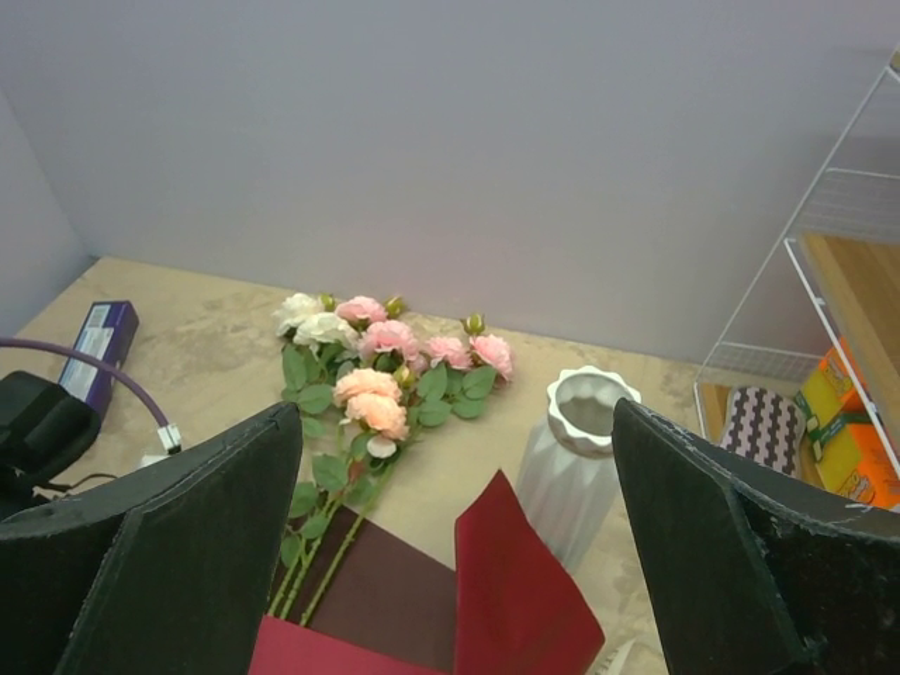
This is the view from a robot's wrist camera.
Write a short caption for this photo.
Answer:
Pink, white and peach flowers lie on a table beside dark red wrapping and an empty white vase.
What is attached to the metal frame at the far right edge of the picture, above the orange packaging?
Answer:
It is a wooden shelf board.
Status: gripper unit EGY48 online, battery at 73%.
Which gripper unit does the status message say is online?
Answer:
The gripper unit that is online is EGY48.
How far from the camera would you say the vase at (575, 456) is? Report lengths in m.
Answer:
0.394 m
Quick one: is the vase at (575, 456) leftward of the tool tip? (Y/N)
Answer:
N
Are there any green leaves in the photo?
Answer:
Yes, there are green leaves in the photo.
